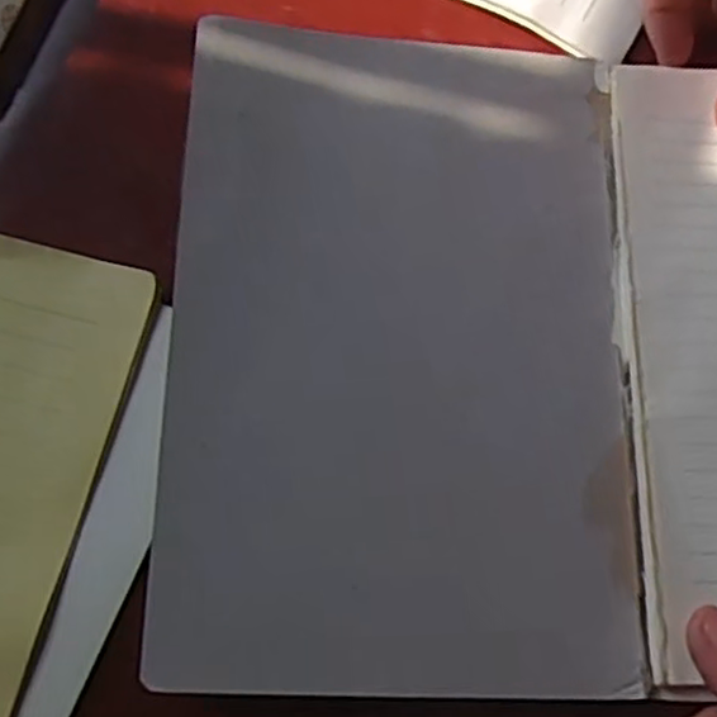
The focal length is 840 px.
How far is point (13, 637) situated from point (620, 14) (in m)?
0.293

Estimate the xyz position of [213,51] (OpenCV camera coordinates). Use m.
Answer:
(-0.048, -0.102, 0.275)

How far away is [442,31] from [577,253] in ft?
0.329

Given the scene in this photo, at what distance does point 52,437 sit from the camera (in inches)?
10.30

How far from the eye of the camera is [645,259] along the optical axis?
274 mm

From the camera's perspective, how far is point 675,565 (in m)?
0.252

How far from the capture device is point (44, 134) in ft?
0.965

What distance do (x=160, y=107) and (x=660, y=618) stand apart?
0.764ft

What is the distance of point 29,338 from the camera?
270 mm

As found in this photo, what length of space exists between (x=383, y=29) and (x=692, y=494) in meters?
0.194

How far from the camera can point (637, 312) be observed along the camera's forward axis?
26.9 centimetres

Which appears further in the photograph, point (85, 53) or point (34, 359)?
point (85, 53)

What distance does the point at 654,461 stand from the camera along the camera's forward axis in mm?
258

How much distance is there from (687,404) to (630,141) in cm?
9.2

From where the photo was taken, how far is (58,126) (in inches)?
11.60

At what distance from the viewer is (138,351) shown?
27.0 cm

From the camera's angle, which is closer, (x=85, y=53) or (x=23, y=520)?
(x=23, y=520)

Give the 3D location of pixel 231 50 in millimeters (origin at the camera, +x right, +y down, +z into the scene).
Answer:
(-42, -103, 276)

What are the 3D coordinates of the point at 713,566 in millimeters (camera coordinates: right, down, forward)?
(104, 61, 252)
